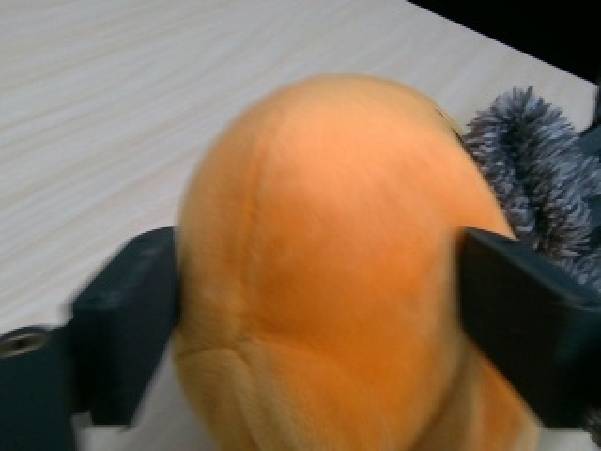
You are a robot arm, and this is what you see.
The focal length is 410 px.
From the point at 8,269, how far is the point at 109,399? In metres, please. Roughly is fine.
About 0.14 metres.
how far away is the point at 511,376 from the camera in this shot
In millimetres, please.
About 77 millimetres.
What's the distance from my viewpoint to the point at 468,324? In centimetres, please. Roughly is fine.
About 9 centimetres.
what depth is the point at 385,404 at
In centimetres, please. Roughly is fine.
About 8 centimetres.
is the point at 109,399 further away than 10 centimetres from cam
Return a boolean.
False
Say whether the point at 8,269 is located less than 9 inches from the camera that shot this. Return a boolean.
True
